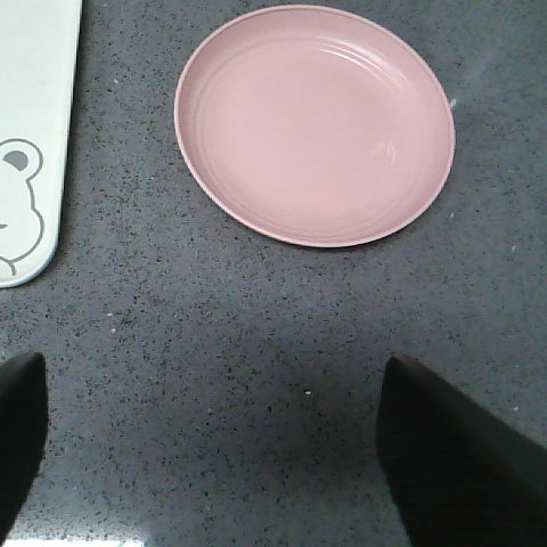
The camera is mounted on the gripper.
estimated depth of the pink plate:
16.8in
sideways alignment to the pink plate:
right by 3.0in
